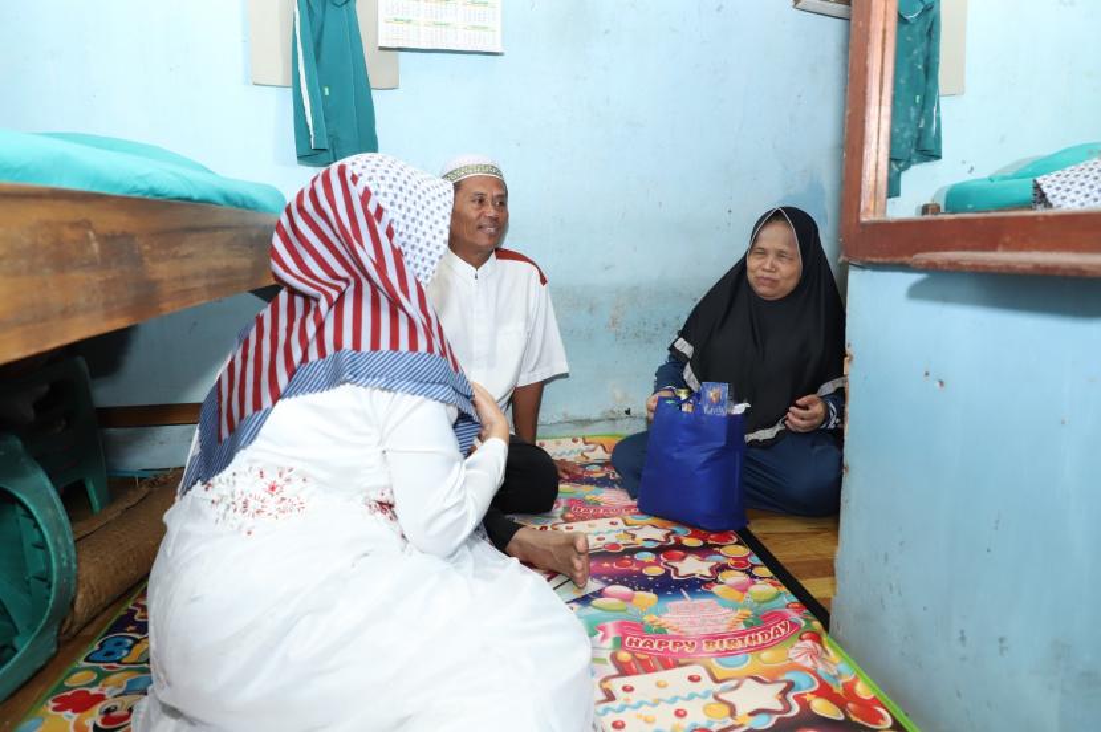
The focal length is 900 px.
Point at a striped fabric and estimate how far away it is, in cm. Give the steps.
Position in the image: (342, 305)
Opposite edges: (183, 491), (433, 178)
Apparent span = √((433 - 183)² + (491 - 178)²) = 401 px
Real span ≈ 61.4 cm
Depth = focal length · real span / apparent span = 900 · 61.4 / 401 = 137.8 cm
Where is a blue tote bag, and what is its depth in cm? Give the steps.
Position in the image: (694, 468)
Opposite edges: (674, 403), (707, 529)
Apparent span = √((707 - 674)² + (529 - 403)²) = 130 px
Real span ≈ 31.3 cm
Depth = focal length · real span / apparent span = 900 · 31.3 / 130 = 216.7 cm
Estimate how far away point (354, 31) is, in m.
2.41
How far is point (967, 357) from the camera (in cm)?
138.1
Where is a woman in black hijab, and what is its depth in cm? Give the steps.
Position in the image: (768, 367)
Opposite edges: (763, 508), (774, 208)
Apparent span = √((774 - 763)² + (508 - 208)²) = 300 px
Real span ≈ 79.1 cm
Depth = focal length · real span / apparent span = 900 · 79.1 / 300 = 237.3 cm
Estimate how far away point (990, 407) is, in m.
1.35
